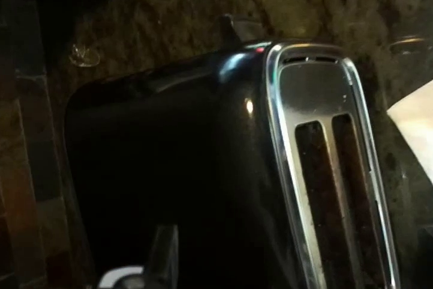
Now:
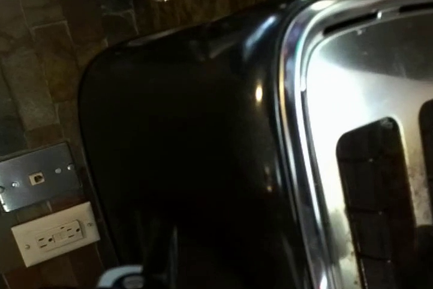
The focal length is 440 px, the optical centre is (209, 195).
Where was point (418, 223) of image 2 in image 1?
[338, 196]
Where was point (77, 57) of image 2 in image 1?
out of view
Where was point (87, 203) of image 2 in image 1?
out of view
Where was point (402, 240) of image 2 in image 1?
[328, 206]
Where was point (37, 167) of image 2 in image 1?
out of view
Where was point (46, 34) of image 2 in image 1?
out of view
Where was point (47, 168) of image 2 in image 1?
out of view
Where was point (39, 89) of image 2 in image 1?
out of view
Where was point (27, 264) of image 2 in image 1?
out of view
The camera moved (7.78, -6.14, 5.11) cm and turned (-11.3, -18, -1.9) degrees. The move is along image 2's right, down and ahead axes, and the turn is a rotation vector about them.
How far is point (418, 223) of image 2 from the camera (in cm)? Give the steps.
Same point in image 1: (338, 196)
Lens distortion: small
Without the rotation = (338, 196) rotated by (11.3, 18, 1.9) degrees = (516, 108)
Parallax in y = 108 - 223 = -115 px
Pixels from centre = 108 - 195 = -87 px
Depth = (focal length * move down - pixels from centre * move ahead) / parallax = (440 * (-6.14) - (-87) * 5.11) / (-115) = (-2701.6 - (-444.57)) / (-115) = -2257.03 / (-115) = 19.6 cm
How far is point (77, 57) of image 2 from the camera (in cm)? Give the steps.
Same point in image 1: out of view, so can't triangulate
Estimated depth ≈ 60.4 cm
